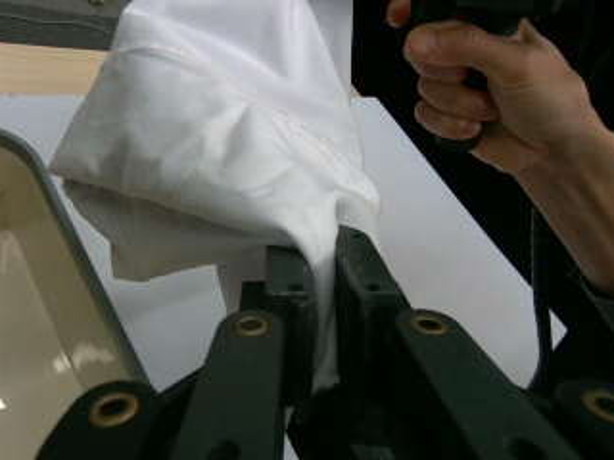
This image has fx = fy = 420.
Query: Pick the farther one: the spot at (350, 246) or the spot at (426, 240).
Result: the spot at (426, 240)
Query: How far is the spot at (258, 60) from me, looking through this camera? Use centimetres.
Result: 15.0 centimeters
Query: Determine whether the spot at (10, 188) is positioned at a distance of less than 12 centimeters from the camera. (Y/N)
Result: N
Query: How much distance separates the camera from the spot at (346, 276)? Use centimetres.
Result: 9.0 centimeters
